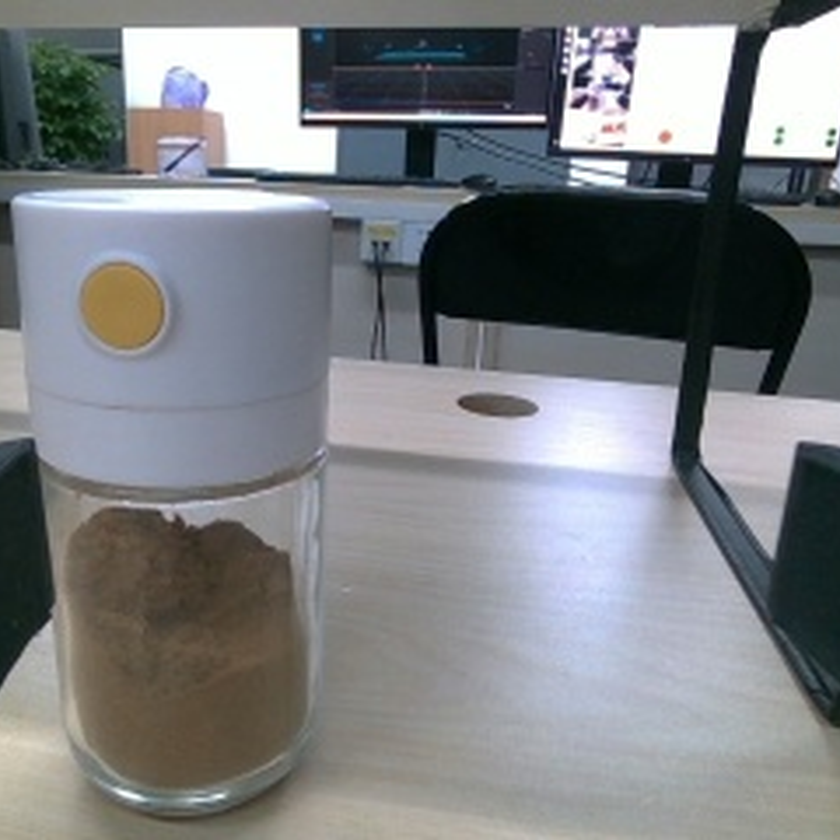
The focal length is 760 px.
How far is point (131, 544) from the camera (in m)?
0.140
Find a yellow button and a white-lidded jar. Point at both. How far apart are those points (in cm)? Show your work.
Yellow button: pixel (124, 309), depth ≈ 12.3 cm
White-lidded jar: pixel (173, 274), depth ≈ 12.2 cm
Gap in the image plane ≈ 1.0 cm
Depth gap = 12.3 - 12.2 = 0.1 cm
Distance = √(gap in the image plane² + depth gap²) = √(1.0² + 0.1²) = 1.0 cm
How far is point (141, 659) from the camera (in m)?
0.149
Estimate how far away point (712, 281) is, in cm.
35.9
